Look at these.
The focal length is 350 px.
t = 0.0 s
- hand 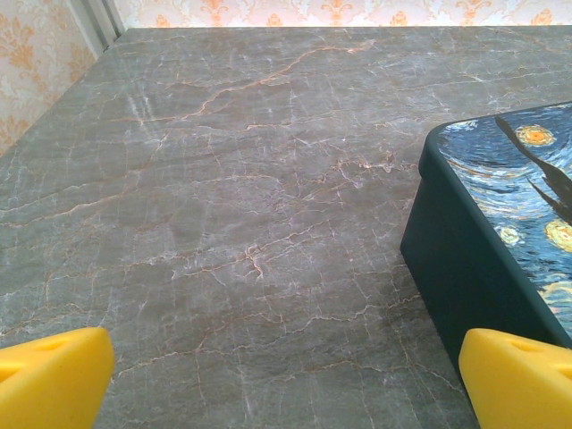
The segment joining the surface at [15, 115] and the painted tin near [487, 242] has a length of 0.423m.
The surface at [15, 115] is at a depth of 0.349m.
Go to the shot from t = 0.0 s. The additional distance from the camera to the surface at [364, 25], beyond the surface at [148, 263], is 0.184m.
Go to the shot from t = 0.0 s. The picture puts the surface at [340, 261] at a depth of 0.192m.
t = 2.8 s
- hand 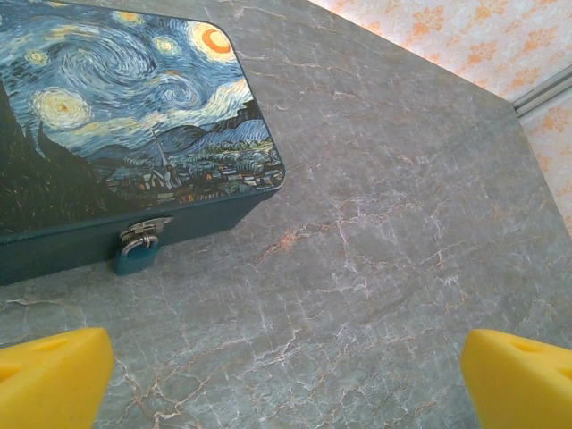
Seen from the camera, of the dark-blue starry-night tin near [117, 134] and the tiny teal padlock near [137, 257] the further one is the tiny teal padlock.
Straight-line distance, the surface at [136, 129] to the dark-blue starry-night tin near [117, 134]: 0.010m.
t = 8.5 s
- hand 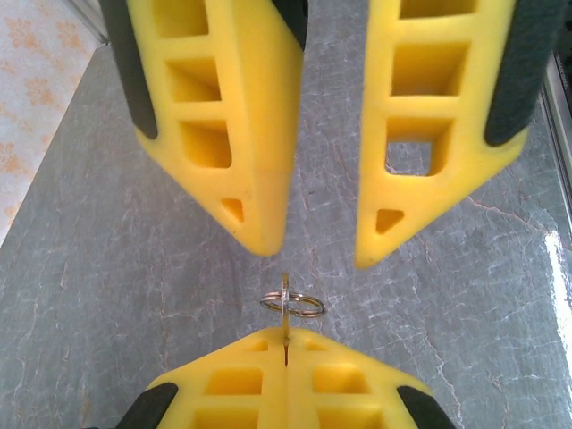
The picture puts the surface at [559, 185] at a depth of 0.306m.
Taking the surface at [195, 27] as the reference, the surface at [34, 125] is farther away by 0.536m.
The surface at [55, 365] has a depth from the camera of 0.397m.
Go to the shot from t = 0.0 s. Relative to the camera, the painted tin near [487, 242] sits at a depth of 0.109m.
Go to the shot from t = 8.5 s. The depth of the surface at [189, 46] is 0.063m.
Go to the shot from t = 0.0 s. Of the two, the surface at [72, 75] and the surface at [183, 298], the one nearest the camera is the surface at [183, 298].
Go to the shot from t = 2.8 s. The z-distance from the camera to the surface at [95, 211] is 0.155m.
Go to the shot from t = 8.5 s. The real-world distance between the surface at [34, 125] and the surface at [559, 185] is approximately 0.750m.
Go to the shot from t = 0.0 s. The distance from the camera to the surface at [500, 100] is 0.271m.
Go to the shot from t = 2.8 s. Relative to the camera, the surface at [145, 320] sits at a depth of 0.216m.
